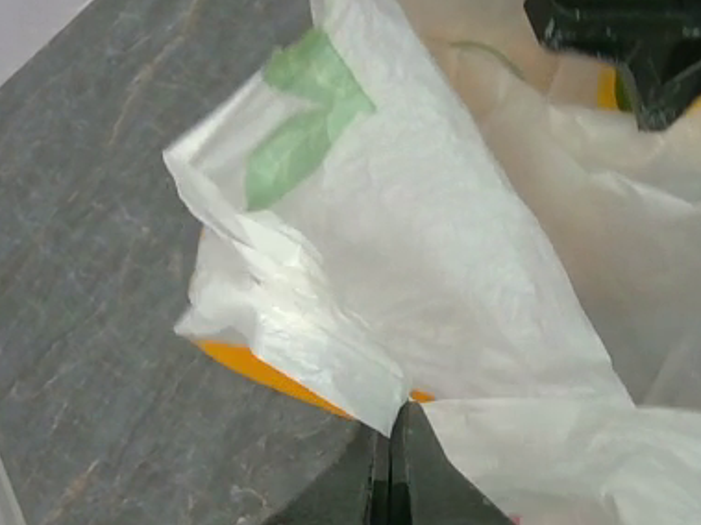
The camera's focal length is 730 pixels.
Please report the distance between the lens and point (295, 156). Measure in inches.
7.1 inches
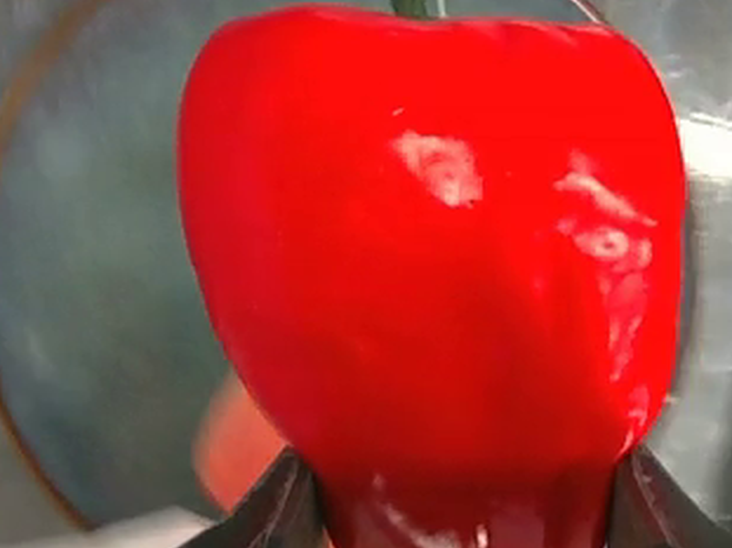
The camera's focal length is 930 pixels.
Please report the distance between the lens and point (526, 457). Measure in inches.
4.9 inches
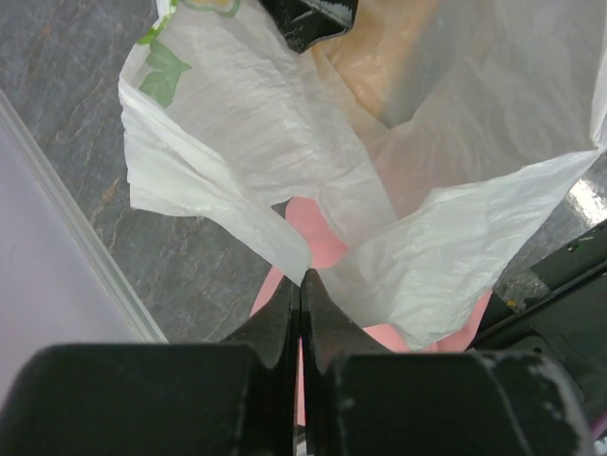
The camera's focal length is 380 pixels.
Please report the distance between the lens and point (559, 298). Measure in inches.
12.5 inches
